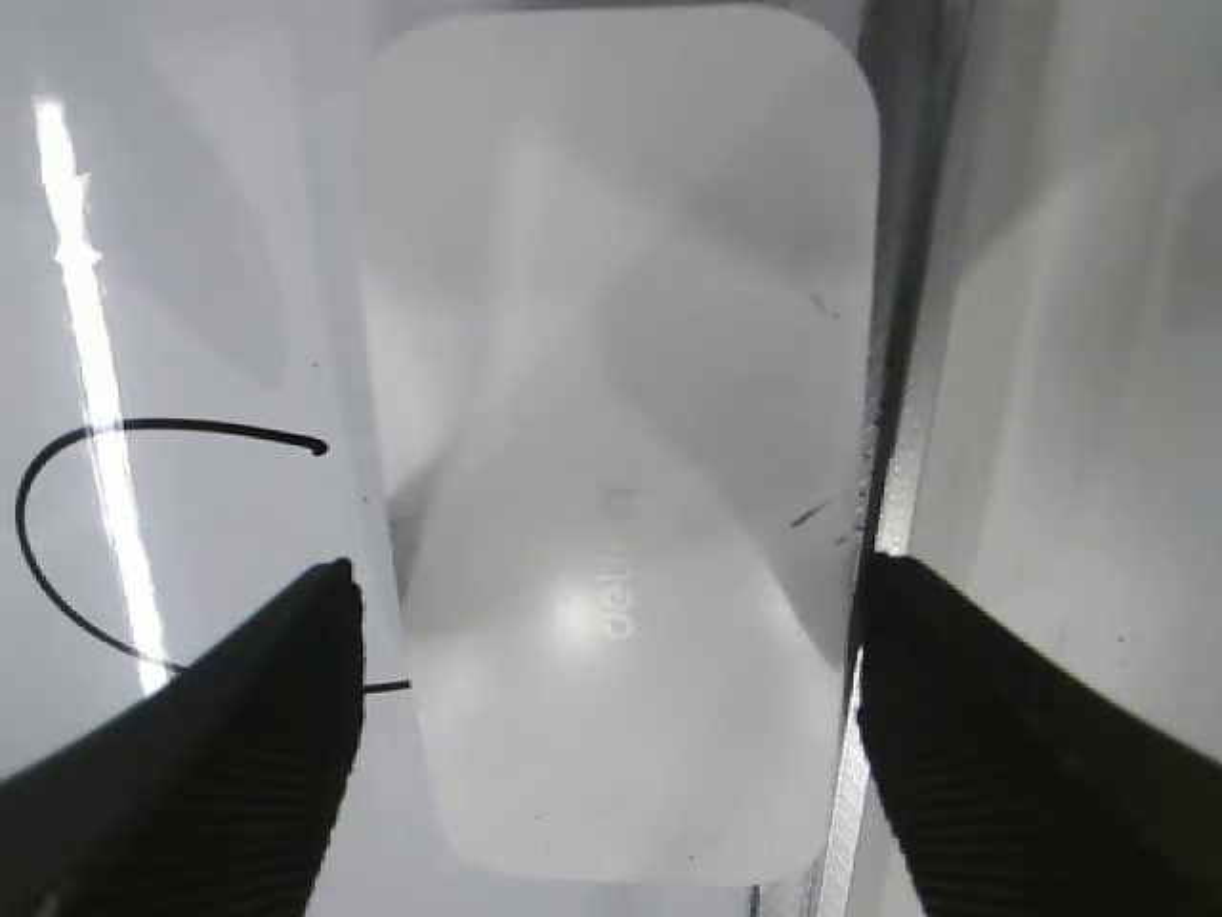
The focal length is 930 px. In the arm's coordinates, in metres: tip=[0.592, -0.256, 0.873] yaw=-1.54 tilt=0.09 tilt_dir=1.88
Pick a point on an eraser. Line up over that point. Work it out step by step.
Eraser: pixel (621, 423)
Where the gripper would land: (607, 608)
Error right in the image ≈ 0.002 m
Error up in the image ≈ 0.027 m
Image right, in the arm's axes = (cos(yaw), sin(yaw)) = (cos(-1.54), sin(-1.54)) = (0.031, -1.000)
Image up, in the arm's axes = (-sin(yaw), cos(yaw)) = (1.000, 0.031)
Move = error right × image right + error up × image up = 0.002 × (0.031, -1.000) + 0.027 × (1.000, 0.031) = (0.027, -0.001) m
Goal = tip + move = (0.592, -0.256) + (0.027, -0.001) = (0.619, -0.257) m
Distance to move = √(0.027² + (-0.001)²) = 0.027 m
Lined up to begin with (within 0.02 m)? 0.027 ≥ 0.02, so no
